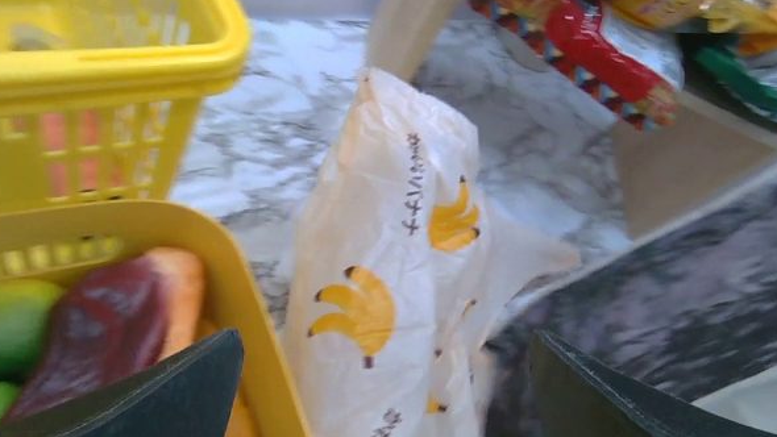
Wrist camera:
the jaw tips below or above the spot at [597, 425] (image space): above
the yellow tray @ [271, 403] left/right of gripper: left
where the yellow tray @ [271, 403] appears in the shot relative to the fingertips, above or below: below
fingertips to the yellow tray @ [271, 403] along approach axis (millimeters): 66
